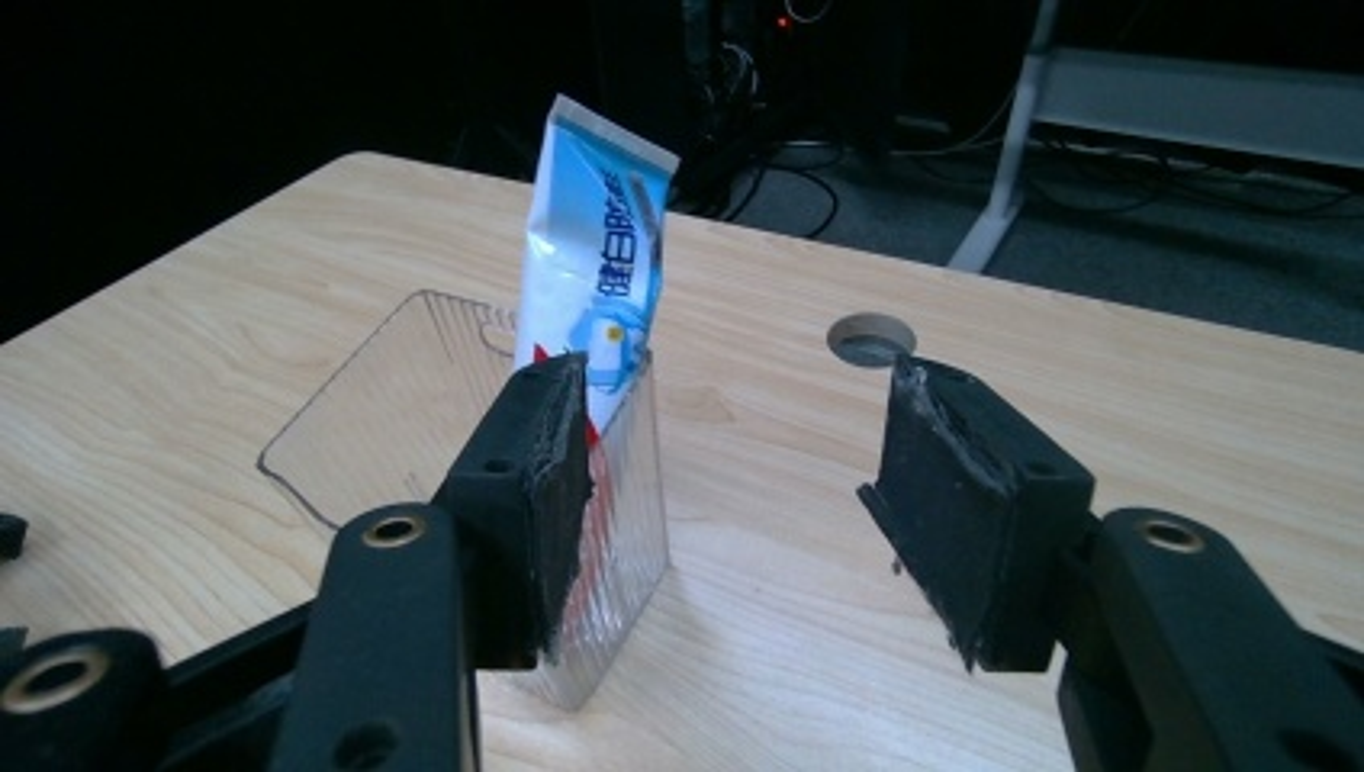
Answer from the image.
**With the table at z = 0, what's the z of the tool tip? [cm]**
18.4

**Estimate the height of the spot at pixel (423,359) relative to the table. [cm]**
9.1

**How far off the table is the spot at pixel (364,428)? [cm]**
8.4

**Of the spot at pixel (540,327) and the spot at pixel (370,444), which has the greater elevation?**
spot at pixel (540,327)

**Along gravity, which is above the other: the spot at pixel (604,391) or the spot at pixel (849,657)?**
spot at pixel (604,391)

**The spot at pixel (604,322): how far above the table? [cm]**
13.2

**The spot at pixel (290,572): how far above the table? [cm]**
0.0

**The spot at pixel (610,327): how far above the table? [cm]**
13.0

